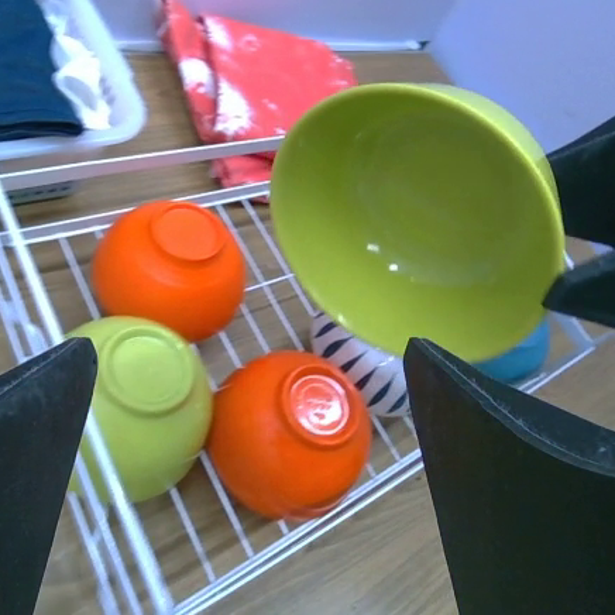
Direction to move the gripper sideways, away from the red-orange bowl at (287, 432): left.
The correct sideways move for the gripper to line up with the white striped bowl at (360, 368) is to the right.
